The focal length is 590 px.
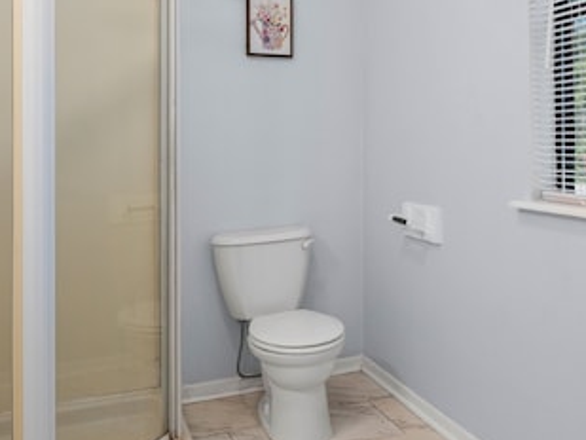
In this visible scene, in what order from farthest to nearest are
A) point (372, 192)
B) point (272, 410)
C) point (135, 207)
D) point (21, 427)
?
point (372, 192) → point (272, 410) → point (135, 207) → point (21, 427)

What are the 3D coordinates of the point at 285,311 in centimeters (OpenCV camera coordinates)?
(-3, 39, 260)

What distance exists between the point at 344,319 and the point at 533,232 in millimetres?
1333

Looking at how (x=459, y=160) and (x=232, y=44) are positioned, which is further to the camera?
(x=232, y=44)

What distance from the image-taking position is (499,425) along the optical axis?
2.06m

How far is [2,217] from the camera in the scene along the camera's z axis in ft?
5.32

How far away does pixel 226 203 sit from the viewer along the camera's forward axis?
270cm

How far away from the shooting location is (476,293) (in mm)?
2124

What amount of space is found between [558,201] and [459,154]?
0.47 m

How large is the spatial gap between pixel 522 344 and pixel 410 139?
96 centimetres

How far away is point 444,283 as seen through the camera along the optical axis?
2.31 metres

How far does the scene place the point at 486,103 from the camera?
199 cm

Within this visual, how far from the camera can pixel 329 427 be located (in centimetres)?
237

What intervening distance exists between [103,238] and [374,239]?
1.37 metres

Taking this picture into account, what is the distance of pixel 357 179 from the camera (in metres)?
2.91

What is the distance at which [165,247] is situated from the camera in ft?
7.05

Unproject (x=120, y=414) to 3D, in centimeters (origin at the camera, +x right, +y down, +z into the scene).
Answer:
(-55, 62, 200)

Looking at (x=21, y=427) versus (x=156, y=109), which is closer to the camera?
(x=21, y=427)

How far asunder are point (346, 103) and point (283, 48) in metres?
0.41

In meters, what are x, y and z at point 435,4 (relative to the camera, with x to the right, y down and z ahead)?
(0.57, -0.86, 2.23)

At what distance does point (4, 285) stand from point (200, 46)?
1.38 metres

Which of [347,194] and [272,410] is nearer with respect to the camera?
[272,410]

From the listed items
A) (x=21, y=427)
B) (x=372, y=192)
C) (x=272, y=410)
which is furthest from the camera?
(x=372, y=192)
